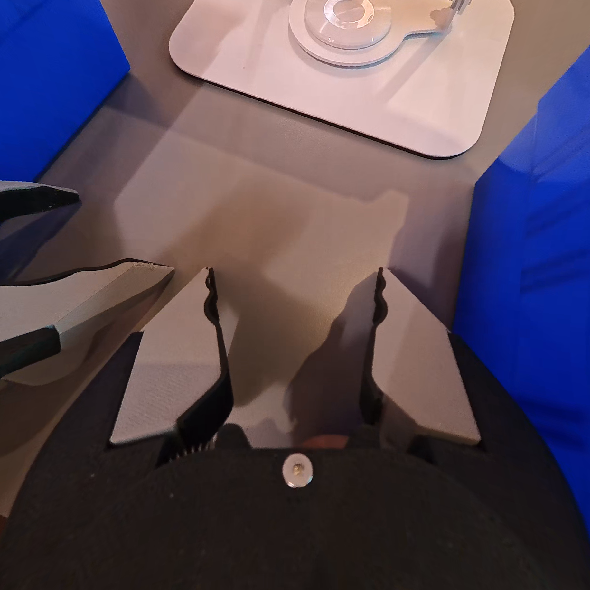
Looking through the camera, the grey table @ 272,190 is about 164 millimetres away.
Point 486,523 lies at roughly 44 millimetres from the camera.
Between point 562,250 and point 148,0, the lens is nearest to point 562,250.
Relative to the camera, point 403,81 is deeper than point 445,375 by 105 millimetres.
The straight-line distance between point 445,375 and the grey table @ 272,190 is 139 millimetres.
Point 206,273 appears at a camera distance of 124 millimetres.
The scene depth at point 291,1 is 193 millimetres.
